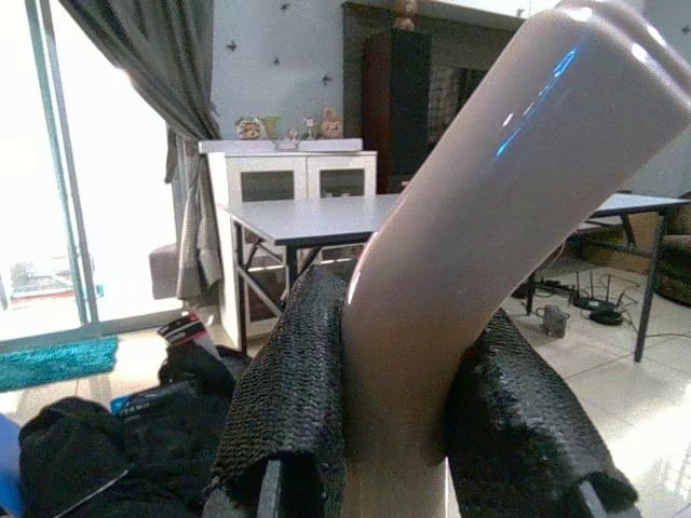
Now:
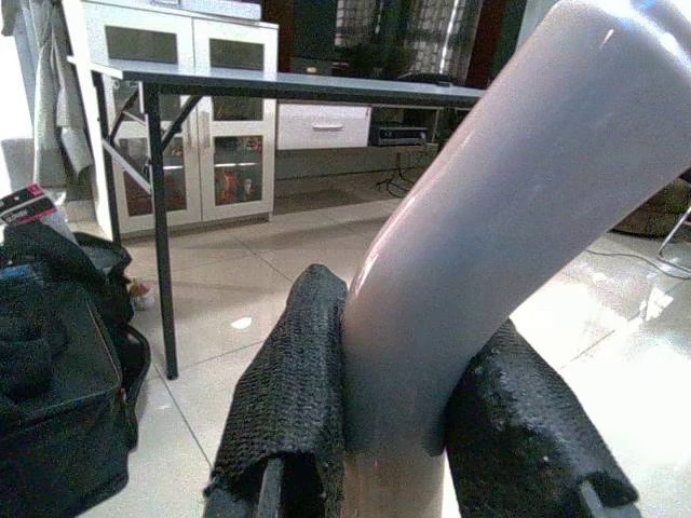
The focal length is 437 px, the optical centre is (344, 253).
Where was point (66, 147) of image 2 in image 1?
[203, 265]
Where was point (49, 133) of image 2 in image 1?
[190, 254]
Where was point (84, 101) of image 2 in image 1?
[219, 228]
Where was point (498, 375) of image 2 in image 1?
on the gripper
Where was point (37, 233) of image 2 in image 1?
[191, 352]
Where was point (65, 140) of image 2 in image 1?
[202, 260]
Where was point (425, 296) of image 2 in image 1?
moved
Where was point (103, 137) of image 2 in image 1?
[238, 264]
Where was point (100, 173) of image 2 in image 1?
[230, 287]
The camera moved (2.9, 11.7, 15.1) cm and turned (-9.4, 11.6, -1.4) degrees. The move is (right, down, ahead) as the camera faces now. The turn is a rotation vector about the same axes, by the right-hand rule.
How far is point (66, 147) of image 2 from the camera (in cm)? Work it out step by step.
Match in image 1: (203, 265)
Lens distortion: small
With the camera's turn undone = (203, 265) rotated by (9.4, -11.6, 1.4) degrees = (95, 185)
Parallax in y = 185 − 147 = 38 px
Pixels from centre = 185 − 253 = -68 px
Depth = (focal length × move down − pixels from centre × move ahead) ÷ parallax = (437 × 11.7 − (-68) × 15.1) ÷ 38 = (5112.9 − (-1026.8)) ÷ 38 = 6139.7 ÷ 38 = 161.6 cm
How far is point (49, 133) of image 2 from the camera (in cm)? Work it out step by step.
Match in image 1: (190, 254)
Lens distortion: small
With the camera's turn undone = (190, 254) rotated by (9.4, -11.6, 1.4) degrees = (79, 172)
Parallax in y = 172 − 133 = 39 px
Pixels from centre = 172 − 253 = -81 px
Depth = (focal length × move down − pixels from centre × move ahead) ÷ parallax = (437 × 11.7 − (-81) × 15.1) ÷ 39 = (5112.9 − (-1223.1)) ÷ 39 = 6336 ÷ 39 = 162.5 cm
